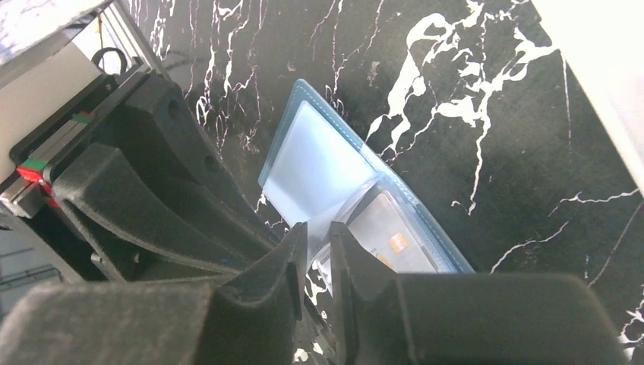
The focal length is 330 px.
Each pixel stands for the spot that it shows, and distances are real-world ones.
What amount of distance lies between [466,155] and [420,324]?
0.396 feet

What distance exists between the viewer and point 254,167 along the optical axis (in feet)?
0.957

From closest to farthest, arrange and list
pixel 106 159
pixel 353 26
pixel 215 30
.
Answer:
pixel 106 159 → pixel 353 26 → pixel 215 30

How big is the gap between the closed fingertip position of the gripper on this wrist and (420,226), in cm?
5.7

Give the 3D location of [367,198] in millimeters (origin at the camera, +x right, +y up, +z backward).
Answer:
(26, -7, -189)

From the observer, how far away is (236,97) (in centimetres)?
29.0

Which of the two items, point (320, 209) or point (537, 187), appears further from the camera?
point (320, 209)

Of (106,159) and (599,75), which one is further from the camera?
(106,159)

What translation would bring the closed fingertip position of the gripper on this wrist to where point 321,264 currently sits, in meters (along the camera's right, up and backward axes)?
(0.001, -0.038, -0.090)

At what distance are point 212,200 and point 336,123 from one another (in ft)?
0.290

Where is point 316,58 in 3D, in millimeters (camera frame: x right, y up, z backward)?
(-4, 79, -205)

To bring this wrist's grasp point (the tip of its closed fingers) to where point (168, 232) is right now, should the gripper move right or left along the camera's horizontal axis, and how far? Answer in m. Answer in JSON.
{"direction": "left", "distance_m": 0.062}

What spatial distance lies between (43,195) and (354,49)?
154 mm

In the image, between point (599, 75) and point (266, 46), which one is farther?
point (266, 46)

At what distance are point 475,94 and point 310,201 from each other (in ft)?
0.433

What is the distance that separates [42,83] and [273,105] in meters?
0.153

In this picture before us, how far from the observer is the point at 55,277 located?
1.978 metres

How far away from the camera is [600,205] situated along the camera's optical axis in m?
0.115

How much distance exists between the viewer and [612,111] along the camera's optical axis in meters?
0.082

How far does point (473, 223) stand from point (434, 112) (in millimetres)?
55

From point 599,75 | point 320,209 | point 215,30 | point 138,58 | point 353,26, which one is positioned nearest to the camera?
point 599,75

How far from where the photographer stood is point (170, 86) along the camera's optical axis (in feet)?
0.446

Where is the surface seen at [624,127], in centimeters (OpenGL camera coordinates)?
(7.5, 1.4, -8.1)

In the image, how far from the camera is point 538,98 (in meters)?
0.122

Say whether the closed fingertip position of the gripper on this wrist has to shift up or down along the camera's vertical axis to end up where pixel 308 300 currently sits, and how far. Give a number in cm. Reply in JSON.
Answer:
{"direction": "down", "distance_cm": 7.7}

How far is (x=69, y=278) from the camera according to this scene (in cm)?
14.6

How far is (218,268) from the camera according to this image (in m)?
0.152
